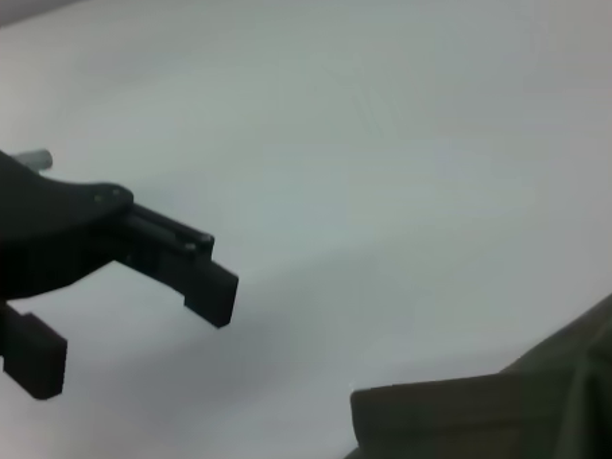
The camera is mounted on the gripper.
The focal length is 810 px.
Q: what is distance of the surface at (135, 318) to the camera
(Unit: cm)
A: around 43.0 centimeters
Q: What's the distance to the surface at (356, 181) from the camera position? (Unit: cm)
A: around 47.5 centimeters
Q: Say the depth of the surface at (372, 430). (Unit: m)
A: around 0.291 meters
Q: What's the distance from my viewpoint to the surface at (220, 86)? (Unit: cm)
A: around 57.3 centimeters
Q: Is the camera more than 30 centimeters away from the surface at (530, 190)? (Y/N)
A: Y
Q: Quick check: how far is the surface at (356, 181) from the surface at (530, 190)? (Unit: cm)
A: around 9.6 centimeters
